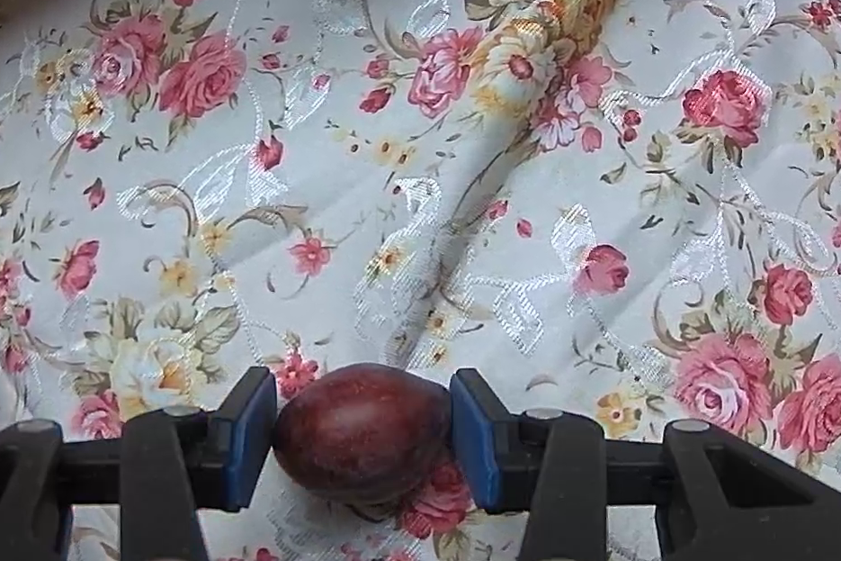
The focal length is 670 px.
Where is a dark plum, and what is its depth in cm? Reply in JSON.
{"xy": [362, 434], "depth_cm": 12.2}
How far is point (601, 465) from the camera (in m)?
0.08
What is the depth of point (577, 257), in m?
0.17
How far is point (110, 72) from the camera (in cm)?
20.2
